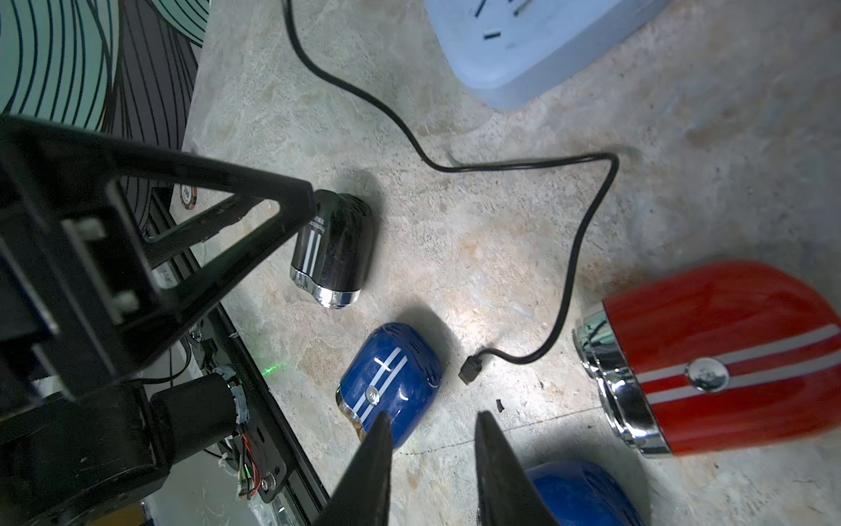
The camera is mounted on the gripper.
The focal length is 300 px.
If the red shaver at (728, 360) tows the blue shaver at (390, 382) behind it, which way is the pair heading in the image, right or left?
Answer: right
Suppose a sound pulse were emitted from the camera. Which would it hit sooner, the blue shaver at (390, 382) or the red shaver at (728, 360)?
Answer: the red shaver
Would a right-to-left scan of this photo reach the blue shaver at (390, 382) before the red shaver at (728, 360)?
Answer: no
